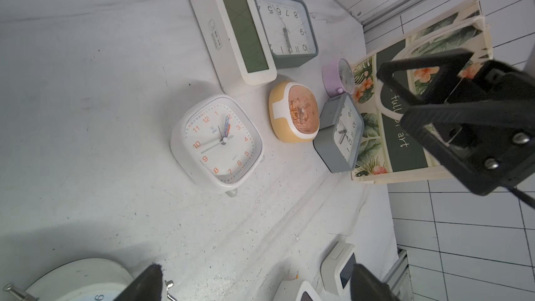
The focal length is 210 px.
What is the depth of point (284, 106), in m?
0.317
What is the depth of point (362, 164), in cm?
48.8
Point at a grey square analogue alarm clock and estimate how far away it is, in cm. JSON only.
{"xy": [341, 121], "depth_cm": 42.2}
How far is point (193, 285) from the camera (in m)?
0.228
